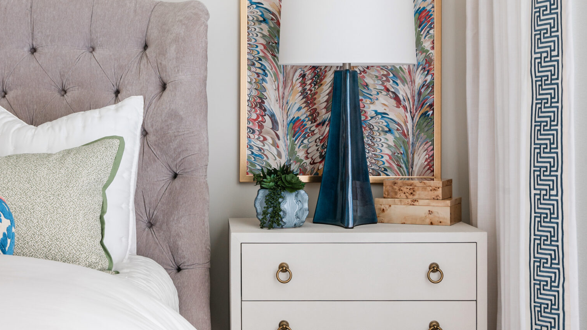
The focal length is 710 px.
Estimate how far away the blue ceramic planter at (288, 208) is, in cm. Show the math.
Edge pixels: (254, 208), (308, 208)
Real size ≈ 15.2 cm
Size in pixels = 308 - 254 = 54 px
Depth = focal length · real size / size in pixels = 710 · 15.2 / 54 = 199.9 cm
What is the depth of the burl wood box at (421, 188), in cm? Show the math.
Edge pixels: (383, 187), (452, 189)
Real size ≈ 20.4 cm
Size in pixels = √((452 - 383)² + (189 - 187)²) = 69 px
Depth = focal length · real size / size in pixels = 710 · 20.4 / 69 = 209.9 cm
